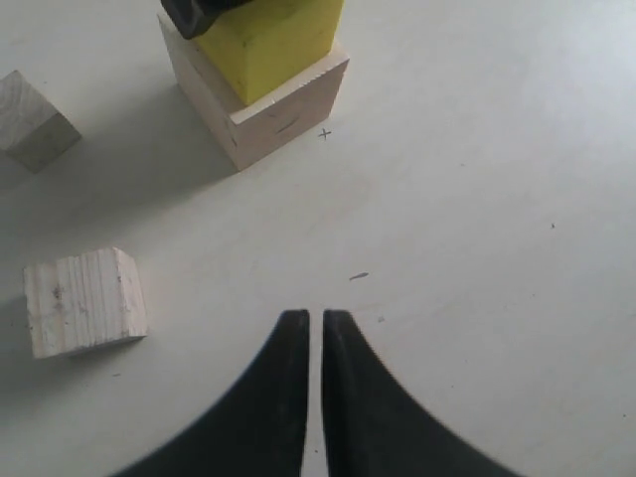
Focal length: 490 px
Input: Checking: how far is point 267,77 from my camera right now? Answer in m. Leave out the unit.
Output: 0.252
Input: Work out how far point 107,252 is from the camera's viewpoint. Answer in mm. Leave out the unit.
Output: 270
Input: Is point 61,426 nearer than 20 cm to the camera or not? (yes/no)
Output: No
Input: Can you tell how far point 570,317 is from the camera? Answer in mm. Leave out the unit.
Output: 348
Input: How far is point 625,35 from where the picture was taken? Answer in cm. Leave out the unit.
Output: 41.1
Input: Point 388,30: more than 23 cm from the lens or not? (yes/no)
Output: Yes
